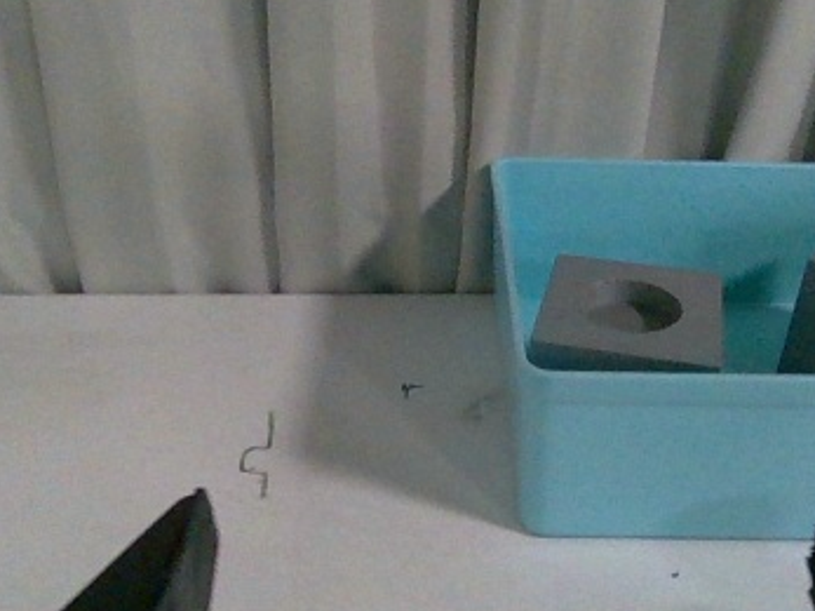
[request] how far is the recessed cube seen at [609, 316] in front of gripper along the direction its pointing
1) 51.2 inches 2) 13.5 inches 3) 32.8 inches 4) 21.0 inches
[reply] 2)
[request] Sideways adjustment for the recessed cube seen at [609, 316]?
1) 3.8 inches to the right 2) 3.8 inches to the left
[reply] 1)
